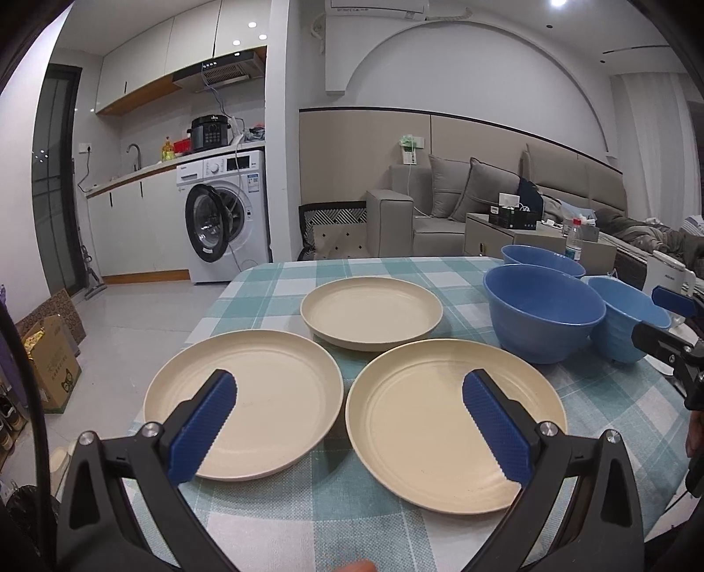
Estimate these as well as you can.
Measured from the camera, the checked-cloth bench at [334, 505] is 14.5 centimeters away.
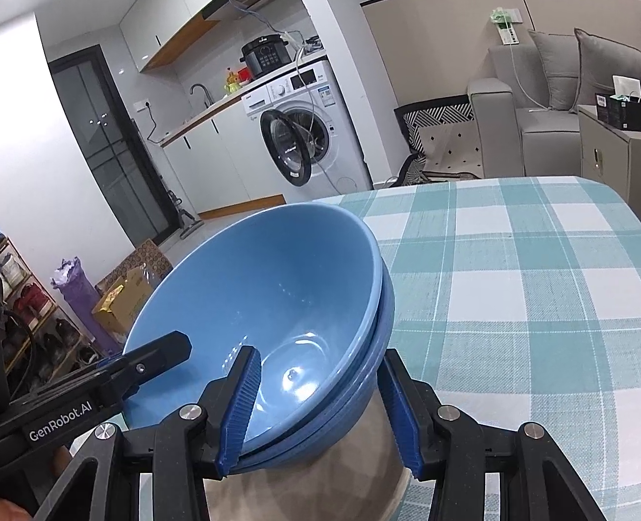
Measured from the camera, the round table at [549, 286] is 22.7 centimeters away.
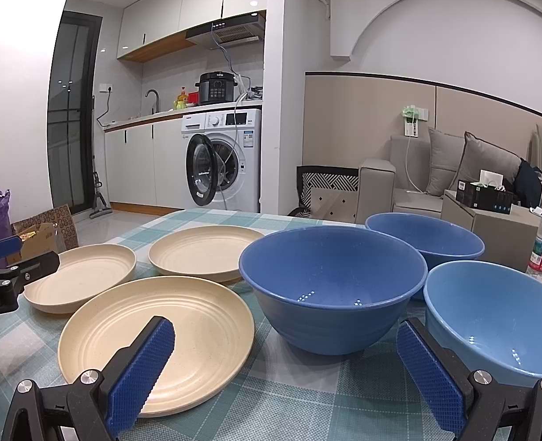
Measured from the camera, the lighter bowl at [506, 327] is 17.2 centimeters away.
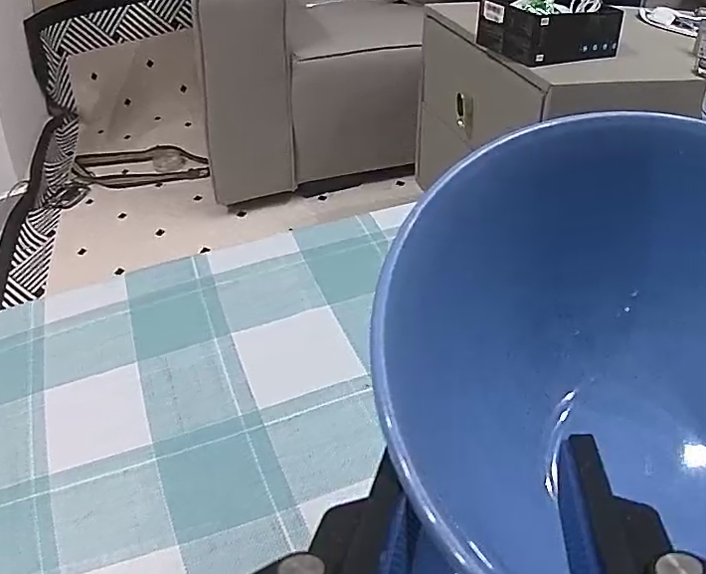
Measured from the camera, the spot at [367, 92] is 126.4 centimeters away.
